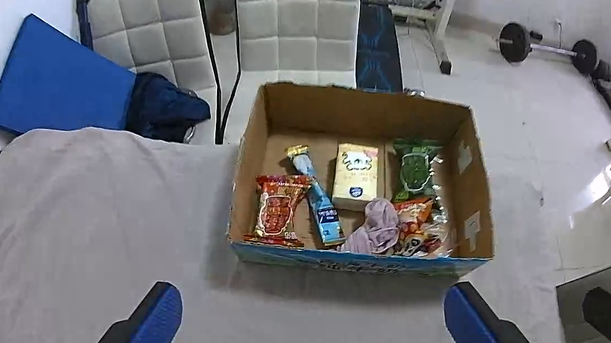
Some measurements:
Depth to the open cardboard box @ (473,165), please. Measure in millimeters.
That's 471 millimeters.
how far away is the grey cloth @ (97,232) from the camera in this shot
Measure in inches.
18.8 inches.
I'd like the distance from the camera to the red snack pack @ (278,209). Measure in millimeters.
It's 482 millimeters away.
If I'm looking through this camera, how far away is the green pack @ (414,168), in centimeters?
It's about 50.2 centimeters away.
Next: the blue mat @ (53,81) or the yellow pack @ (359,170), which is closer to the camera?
The yellow pack is closer.
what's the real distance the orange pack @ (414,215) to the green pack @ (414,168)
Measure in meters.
Approximately 0.079 meters.
